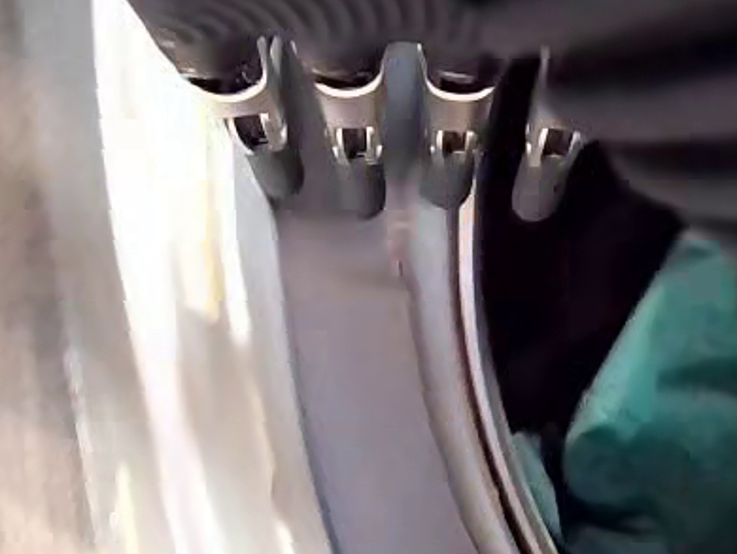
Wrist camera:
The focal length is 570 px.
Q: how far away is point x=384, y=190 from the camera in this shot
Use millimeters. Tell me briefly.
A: About 122 mm.
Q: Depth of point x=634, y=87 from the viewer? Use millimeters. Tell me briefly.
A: Roughly 65 mm from the viewpoint.
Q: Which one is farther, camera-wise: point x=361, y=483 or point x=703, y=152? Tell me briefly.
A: Probably point x=361, y=483.
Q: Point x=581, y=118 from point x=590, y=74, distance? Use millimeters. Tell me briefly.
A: Best guess: 9 mm.
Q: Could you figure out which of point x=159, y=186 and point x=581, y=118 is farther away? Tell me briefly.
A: Point x=159, y=186, I'd say.
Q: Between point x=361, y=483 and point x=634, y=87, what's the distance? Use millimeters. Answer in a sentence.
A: It's about 90 mm.
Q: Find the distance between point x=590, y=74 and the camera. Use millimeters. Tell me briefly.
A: About 68 mm.
